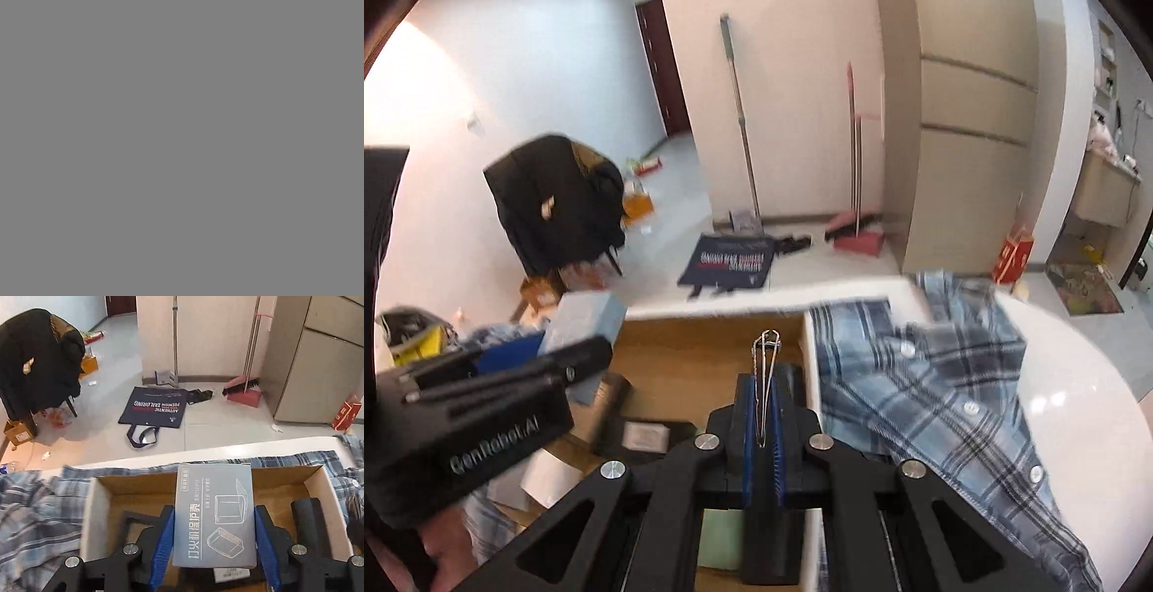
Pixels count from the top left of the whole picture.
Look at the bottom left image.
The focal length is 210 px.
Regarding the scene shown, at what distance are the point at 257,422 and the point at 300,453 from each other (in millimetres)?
1120

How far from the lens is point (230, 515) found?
10.5 cm

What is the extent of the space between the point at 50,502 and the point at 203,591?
191 mm

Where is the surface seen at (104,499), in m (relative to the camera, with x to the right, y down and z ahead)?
(-0.080, 0.054, 0.192)

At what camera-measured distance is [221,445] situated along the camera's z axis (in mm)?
1201

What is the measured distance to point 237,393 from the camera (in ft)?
4.59

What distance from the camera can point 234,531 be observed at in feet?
0.33

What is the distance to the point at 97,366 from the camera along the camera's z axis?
6.340 feet

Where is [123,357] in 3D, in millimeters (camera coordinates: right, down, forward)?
(-654, -915, 2011)

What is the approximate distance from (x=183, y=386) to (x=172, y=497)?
1.45 m

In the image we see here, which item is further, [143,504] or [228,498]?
[143,504]

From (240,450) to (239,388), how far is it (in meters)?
1.25

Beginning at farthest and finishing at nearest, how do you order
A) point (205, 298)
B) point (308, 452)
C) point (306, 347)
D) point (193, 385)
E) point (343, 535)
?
point (193, 385) → point (205, 298) → point (306, 347) → point (308, 452) → point (343, 535)

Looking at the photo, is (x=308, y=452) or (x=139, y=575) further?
(x=308, y=452)

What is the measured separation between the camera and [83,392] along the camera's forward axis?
1.64 metres

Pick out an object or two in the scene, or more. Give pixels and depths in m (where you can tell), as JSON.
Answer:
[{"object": "flat grey-blue box", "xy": [213, 515], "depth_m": 0.106}, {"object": "blue plaid cloth", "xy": [24, 526]}, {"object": "long black bar", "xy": [307, 518], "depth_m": 0.164}, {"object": "open cardboard box", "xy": [329, 485], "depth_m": 0.166}, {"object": "dark jacket", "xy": [34, 361]}]

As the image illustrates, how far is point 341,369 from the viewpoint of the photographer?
35.56 inches

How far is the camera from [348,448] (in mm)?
252
